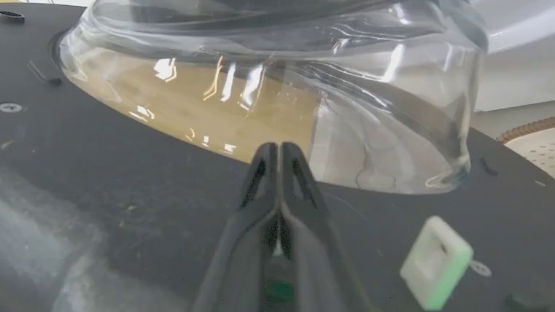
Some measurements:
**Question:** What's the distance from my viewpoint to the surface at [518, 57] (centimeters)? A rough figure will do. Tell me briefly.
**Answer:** Relative to the camera, the surface at [518, 57] sits at a depth of 38 centimeters.

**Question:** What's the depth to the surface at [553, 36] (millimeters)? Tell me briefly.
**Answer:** In camera coordinates, the surface at [553, 36] has a depth of 323 millimeters.

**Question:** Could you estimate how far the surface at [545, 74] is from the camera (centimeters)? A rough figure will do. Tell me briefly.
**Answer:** The surface at [545, 74] appears at a camera distance of 41 centimeters.

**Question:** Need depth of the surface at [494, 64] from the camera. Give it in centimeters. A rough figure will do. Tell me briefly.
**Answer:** The surface at [494, 64] has a depth from the camera of 40 centimeters.

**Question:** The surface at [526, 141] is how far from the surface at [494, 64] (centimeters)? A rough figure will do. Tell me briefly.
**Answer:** The distance separating the surface at [494, 64] and the surface at [526, 141] is roughly 11 centimeters.

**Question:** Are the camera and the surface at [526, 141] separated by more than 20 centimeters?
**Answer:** Yes.

